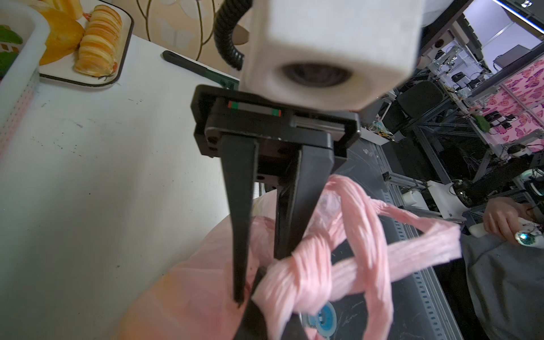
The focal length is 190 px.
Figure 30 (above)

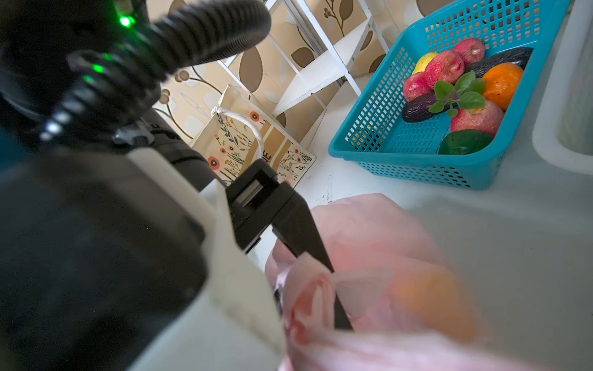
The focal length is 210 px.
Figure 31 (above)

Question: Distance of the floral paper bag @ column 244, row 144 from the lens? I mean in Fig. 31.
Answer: Estimated at 55.0 centimetres.

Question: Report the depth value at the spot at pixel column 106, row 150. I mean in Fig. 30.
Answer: The spot at pixel column 106, row 150 sits about 32.4 centimetres away.

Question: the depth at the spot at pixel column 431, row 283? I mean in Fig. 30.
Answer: It's about 55.4 centimetres away.

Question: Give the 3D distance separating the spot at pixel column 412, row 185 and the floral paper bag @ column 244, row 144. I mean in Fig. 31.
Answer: Estimated: 40.5 centimetres.

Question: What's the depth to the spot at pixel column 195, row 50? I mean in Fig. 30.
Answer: The spot at pixel column 195, row 50 sits about 57.4 centimetres away.

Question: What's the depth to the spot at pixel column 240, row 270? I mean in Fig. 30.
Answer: I'd say 9.6 centimetres.

